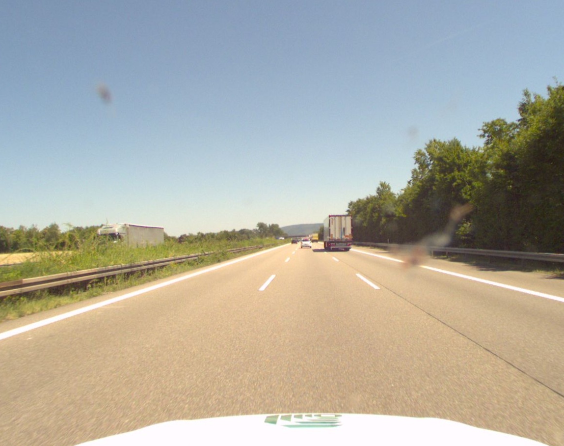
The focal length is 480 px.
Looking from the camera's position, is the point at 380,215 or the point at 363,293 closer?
the point at 363,293

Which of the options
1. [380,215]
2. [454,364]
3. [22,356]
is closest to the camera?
[454,364]

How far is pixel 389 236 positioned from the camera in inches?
2624

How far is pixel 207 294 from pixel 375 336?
6914mm

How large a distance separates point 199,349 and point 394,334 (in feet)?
9.93

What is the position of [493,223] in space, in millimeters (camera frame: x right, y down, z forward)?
(13726, 46, 30437)

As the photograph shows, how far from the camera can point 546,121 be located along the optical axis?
2068 cm

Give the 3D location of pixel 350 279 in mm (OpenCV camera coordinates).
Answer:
(2512, 2042, 17212)

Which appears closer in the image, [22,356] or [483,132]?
[22,356]

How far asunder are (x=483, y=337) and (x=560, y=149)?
61.9ft

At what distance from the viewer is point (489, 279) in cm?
1618

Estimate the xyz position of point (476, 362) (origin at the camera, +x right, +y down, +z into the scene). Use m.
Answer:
(2.31, 1.64, 5.53)

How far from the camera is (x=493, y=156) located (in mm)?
32168

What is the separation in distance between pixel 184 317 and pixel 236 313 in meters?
1.11

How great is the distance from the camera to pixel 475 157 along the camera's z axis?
111 feet

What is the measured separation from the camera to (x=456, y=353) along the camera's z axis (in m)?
6.00

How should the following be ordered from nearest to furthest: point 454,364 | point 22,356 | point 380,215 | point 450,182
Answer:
point 454,364
point 22,356
point 450,182
point 380,215

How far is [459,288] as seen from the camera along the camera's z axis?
44.6 feet

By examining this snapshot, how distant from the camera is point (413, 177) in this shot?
56.2m

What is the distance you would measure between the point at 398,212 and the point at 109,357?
185 feet

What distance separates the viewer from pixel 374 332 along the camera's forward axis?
24.6 feet

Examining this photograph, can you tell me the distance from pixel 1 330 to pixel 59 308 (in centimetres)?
260

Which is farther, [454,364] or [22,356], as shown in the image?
[22,356]
